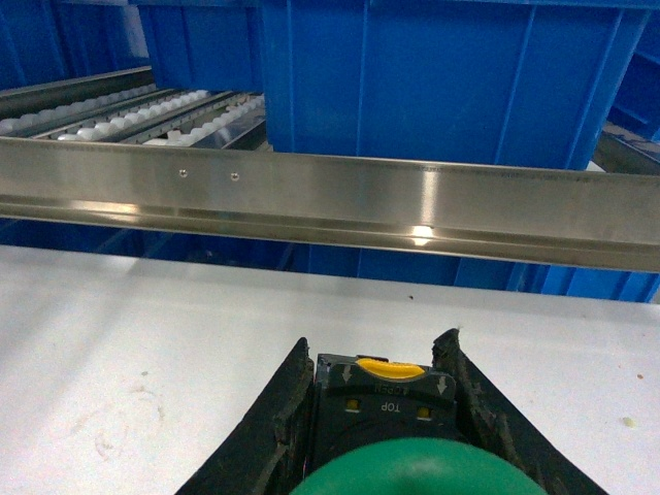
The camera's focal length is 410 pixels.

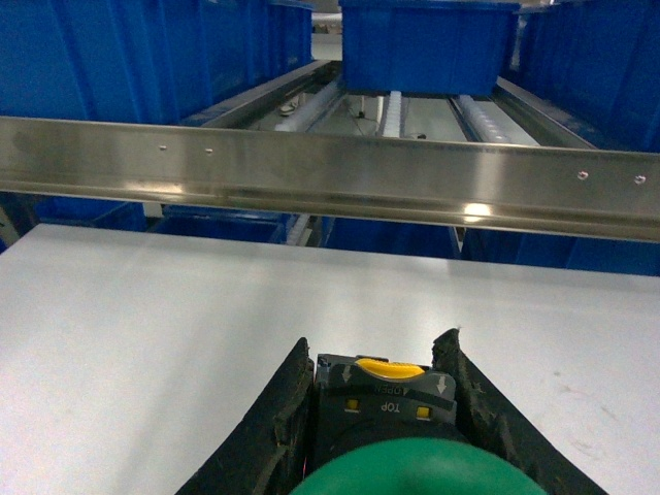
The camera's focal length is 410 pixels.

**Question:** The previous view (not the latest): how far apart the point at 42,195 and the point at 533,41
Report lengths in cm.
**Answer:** ~52.6 cm

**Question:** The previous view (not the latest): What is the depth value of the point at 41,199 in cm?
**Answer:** Estimated at 47.2 cm.

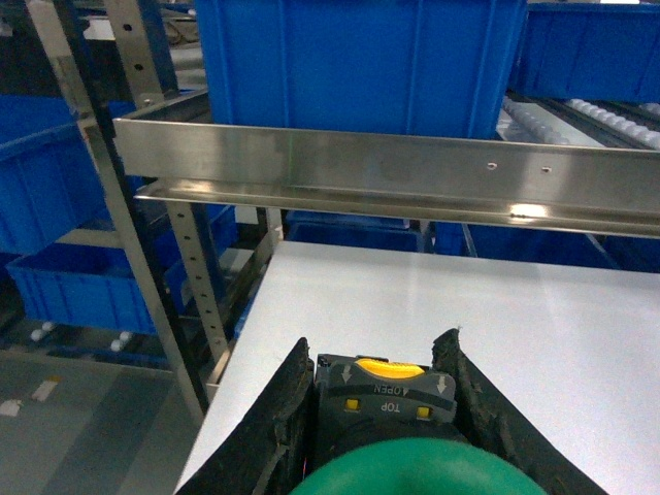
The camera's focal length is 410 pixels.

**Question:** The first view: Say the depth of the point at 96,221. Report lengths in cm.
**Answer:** I'd say 47.6 cm.

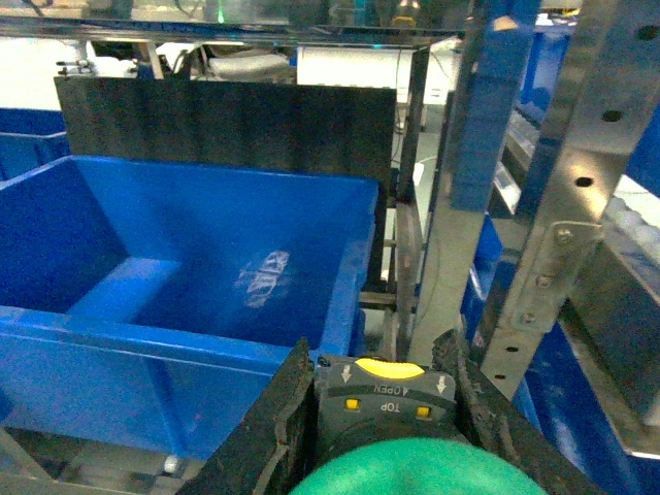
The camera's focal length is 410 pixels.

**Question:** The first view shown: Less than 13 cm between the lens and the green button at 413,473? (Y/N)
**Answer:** Y

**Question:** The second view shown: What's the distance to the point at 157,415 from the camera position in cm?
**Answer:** Around 38.7 cm.

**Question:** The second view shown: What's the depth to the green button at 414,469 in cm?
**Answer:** Roughly 5.9 cm from the viewpoint.

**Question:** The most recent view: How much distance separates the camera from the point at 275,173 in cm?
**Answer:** Roughly 56.5 cm.

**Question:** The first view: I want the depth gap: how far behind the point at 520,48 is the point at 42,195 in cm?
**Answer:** 12.4 cm, approximately.

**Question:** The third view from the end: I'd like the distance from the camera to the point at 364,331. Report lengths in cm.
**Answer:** The point at 364,331 sits about 46.4 cm away.

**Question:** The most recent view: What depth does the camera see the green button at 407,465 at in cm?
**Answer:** Roughly 6.1 cm from the viewpoint.

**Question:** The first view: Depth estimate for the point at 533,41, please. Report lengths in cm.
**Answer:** Somewhere near 34.1 cm.

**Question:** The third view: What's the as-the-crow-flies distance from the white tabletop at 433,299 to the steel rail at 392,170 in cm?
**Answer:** Around 16.6 cm.

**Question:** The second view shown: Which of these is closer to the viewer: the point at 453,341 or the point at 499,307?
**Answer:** I'd say the point at 453,341.

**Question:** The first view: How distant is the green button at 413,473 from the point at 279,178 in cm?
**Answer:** Roughly 37.6 cm in a straight line.

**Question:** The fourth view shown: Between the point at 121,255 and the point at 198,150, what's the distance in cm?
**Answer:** That's roughly 23.5 cm.

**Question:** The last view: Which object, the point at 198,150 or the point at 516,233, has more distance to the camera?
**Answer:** The point at 198,150 is further away.

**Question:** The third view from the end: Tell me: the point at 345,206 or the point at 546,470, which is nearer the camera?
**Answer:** The point at 546,470, I think.

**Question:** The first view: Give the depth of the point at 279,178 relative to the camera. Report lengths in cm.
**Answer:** 41.2 cm from the camera.

